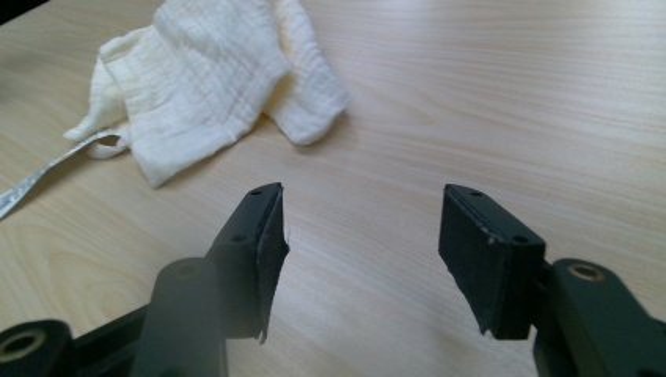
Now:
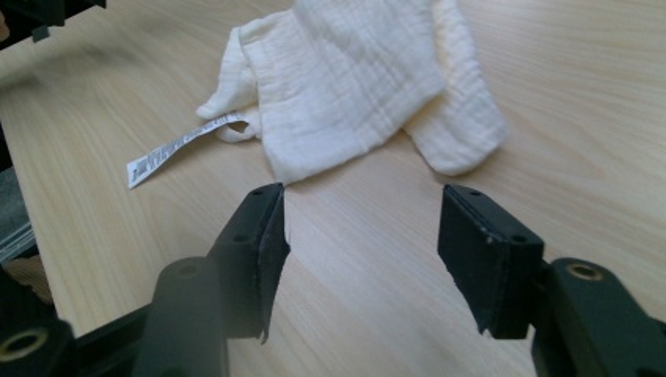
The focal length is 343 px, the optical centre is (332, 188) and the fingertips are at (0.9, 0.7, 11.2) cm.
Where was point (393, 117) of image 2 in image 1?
[251, 103]
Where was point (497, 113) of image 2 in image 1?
[336, 83]
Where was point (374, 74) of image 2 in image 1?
[230, 69]
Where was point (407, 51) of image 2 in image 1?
[251, 41]
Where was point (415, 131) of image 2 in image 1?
[276, 113]
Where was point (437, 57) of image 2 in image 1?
[281, 44]
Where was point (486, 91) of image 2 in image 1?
[325, 66]
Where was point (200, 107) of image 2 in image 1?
[69, 131]
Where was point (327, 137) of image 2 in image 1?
[197, 134]
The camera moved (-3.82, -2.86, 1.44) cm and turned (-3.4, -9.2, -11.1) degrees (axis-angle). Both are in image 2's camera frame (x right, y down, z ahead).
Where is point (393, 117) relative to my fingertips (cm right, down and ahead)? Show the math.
In image 1: (251, 103)
Lens distortion: small
Corrected for the turn = (251, 103) rotated by (3.4, 9.2, 11.1) degrees = (326, 74)
Parallax in x = 326 - 393 = -67 px
Pixels from centre = 326 - 332 = -6 px
Depth = (focal length × move right - pixels from centre × move ahead) / parallax = (343 × (-3.82) - (-6) × 1.44) / (-67) = (-1310.26 - (-8.64)) / (-67) = -1301.62 / (-67) = 19.4 cm
Right of the camera = (x - centre x) × depth / focal length = (393 - 332) × 19.4 / 343 = 3.5 cm
Down from the camera = (y - centre y) × depth / focal length = (117 - 188) × 19.4 / 343 = -4.0 cm
From the fingertips = (right, down, depth) - fingertips = (3.5, -4.0, 19.4) - (0.9, 0.7, 11.2) = (2.6, -4.7, 8.2) cm
Between the fingers? no
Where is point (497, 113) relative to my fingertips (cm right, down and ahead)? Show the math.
In image 1: (336, 83)
Lens distortion: small
Corrected for the turn = (336, 83) rotated by (3.4, 9.2, 11.1) degrees = (415, 66)
Parallax in x = 415 - 497 = -82 px
Pixels from centre = 415 - 332 = 83 px
Depth = (focal length × move right - pixels from centre × move ahead) / parallax = (343 × (-3.82) - 83 × 1.44) / (-82) = (-1310.26 - 119.52) / (-82) = -1429.78 / (-82) = 17.4 cm
Right of the camera = (x - centre x) × depth / focal length = (497 - 332) × 17.4 / 343 = 8.4 cm
Down from the camera = (y - centre y) × depth / focal length = (113 - 188) × 17.4 / 343 = -3.8 cm
From the fingertips = (right, down, depth) - fingertips = (8.4, -3.8, 17.4) - (0.9, 0.7, 11.2) = (7.5, -4.5, 6.2) cm
Between the fingers? no
